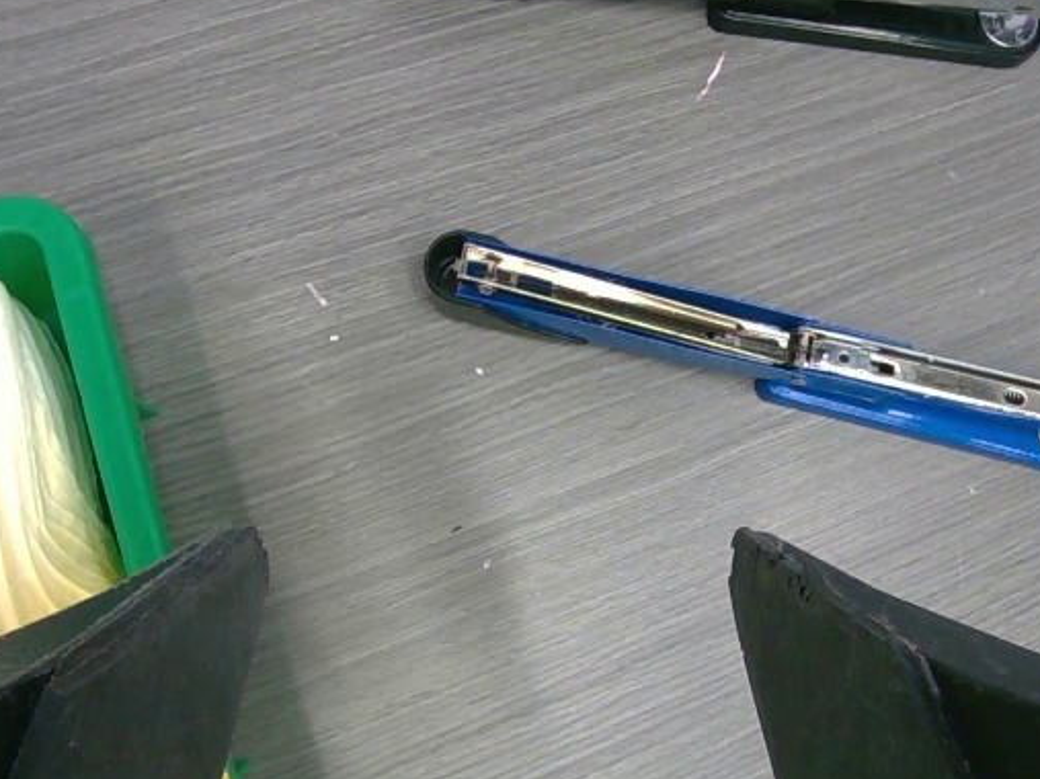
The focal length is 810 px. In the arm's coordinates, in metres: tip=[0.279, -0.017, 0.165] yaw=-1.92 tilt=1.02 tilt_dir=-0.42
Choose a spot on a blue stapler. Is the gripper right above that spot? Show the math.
Blue stapler: at (819, 367)
Where the gripper would land: (451, 554)
Offset right in the image ≈ 0.134 m
Offset up in the image ≈ 0.068 m
Image right, in the arm's axes = (cos(yaw), sin(yaw)) = (cos(-1.92), sin(-1.92)) = (-0.342, -0.940)
Image up, in the arm's axes = (-sin(yaw), cos(yaw)) = (0.940, -0.342)
Move = offset right × image right + offset up × image up = 0.134 × (-0.342, -0.940) + 0.068 × (0.940, -0.342) = (0.018, -0.149) m
Target = tip + move = (0.279, -0.017) + (0.018, -0.149) = (0.297, -0.166) m
Length of the move = √(0.018² + (-0.149)²) = 0.150 m
Lined up (within 0.02 m)? 0.150 ≥ 0.02, so no
